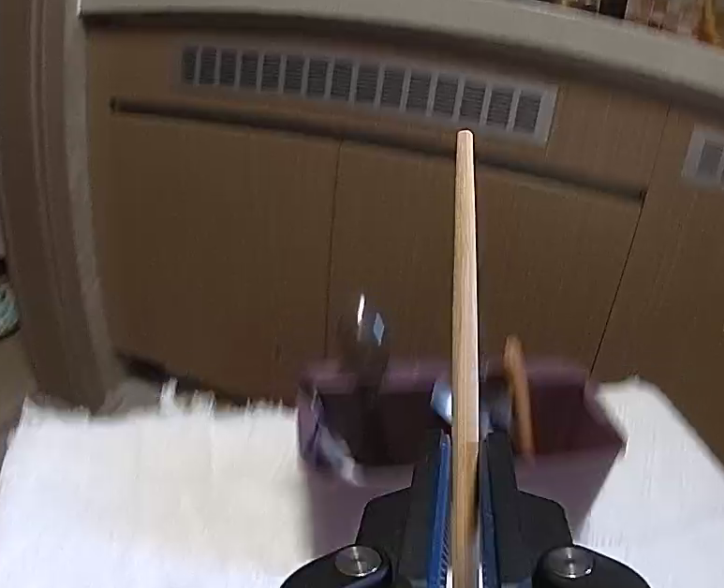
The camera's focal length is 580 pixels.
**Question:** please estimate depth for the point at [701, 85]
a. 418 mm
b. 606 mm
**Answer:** b.

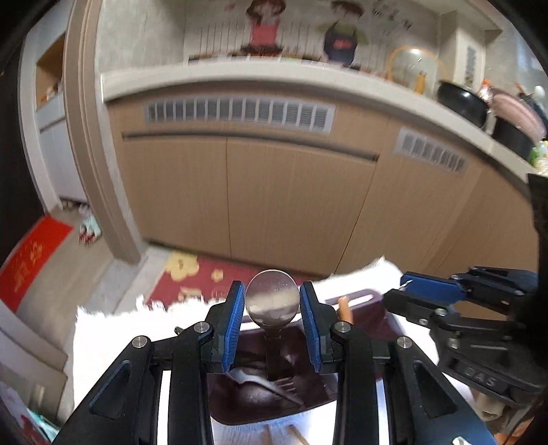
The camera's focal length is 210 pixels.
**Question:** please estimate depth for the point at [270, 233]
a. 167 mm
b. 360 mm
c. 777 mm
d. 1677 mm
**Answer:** c.

